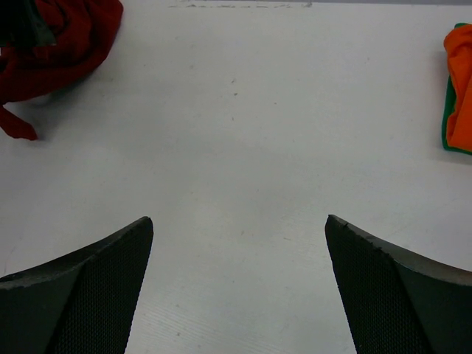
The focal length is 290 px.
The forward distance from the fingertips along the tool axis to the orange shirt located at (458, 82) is 26.0 centimetres.
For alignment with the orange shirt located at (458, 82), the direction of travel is right.
